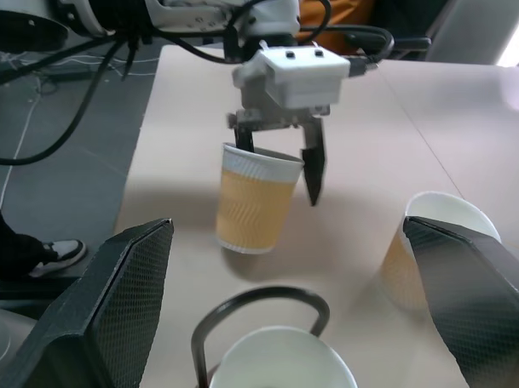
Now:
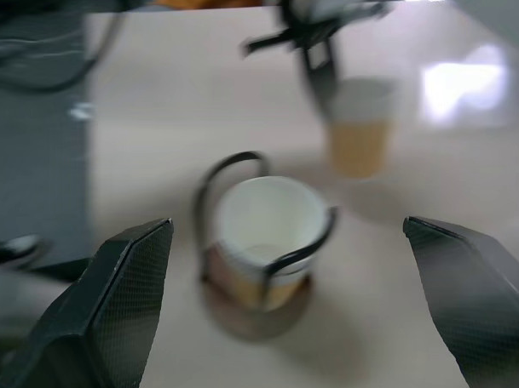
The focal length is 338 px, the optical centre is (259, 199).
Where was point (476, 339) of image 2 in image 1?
on the gripper
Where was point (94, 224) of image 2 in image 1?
hidden
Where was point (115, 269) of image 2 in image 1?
on the gripper
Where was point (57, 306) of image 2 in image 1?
on the gripper
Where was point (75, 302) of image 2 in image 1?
on the gripper
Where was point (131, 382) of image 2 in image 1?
on the gripper
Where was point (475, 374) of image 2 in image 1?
on the gripper
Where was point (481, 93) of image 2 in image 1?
out of view
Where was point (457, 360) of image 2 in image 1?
on the gripper
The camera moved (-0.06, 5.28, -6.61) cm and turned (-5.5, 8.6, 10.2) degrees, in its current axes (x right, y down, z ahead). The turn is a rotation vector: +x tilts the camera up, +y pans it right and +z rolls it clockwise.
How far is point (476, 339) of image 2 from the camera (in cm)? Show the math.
Match in image 1: it moves with the camera, so can't triangulate
Depth by eye ≈ 7.0 cm
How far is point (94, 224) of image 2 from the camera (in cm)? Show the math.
Match in image 1: hidden, so can't triangulate
Depth by eye ≈ 33.8 cm
